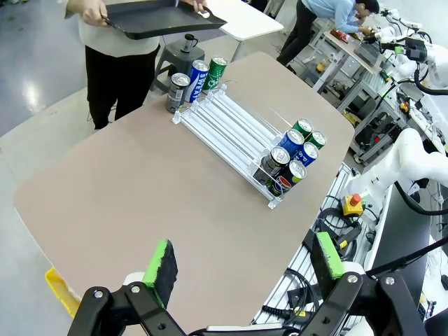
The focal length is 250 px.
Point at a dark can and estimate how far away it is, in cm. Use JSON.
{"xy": [276, 160], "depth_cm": 60.1}
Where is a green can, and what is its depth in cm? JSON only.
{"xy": [218, 64], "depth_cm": 72.9}
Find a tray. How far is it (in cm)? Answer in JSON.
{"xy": [142, 20], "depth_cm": 64.0}
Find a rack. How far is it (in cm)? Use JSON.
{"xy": [241, 136], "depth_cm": 76.7}
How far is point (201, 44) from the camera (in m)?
2.666
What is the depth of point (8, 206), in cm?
111.6
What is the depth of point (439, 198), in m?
2.772
